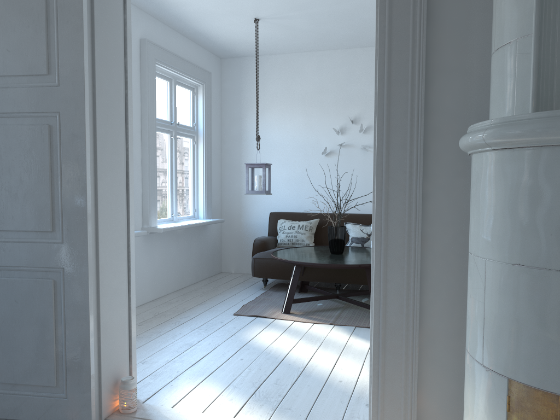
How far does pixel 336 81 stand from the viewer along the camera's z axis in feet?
19.4

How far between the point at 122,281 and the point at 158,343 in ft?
3.98

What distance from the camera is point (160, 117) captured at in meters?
5.10

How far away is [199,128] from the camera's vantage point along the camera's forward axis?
579 centimetres

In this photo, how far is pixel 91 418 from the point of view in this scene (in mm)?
2287

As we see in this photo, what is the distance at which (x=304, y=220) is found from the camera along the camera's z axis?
5.86 meters

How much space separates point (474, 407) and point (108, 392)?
1.74 m

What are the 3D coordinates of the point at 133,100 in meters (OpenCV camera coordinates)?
(-1.36, -1.09, 4.49)

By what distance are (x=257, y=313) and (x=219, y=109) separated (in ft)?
10.1

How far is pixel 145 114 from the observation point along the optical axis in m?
4.60

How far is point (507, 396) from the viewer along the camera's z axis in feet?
4.39

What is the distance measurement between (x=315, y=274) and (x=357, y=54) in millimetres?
2701

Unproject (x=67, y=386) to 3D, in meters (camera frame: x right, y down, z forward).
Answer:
(-1.00, 0.79, 2.29)

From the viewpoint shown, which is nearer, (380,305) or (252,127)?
(380,305)

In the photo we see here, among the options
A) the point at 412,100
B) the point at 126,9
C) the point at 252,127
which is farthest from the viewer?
the point at 252,127

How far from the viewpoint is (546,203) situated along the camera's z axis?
4.04 feet

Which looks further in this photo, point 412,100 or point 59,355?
point 59,355

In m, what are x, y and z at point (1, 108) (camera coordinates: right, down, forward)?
(-1.29, -0.51, 2.25)

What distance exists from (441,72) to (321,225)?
4.02 metres

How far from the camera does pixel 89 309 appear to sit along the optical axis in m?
2.26

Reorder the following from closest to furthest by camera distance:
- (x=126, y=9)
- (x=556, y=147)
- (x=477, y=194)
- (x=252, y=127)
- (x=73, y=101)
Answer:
(x=556, y=147), (x=477, y=194), (x=73, y=101), (x=126, y=9), (x=252, y=127)

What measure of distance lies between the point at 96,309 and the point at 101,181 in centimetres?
61
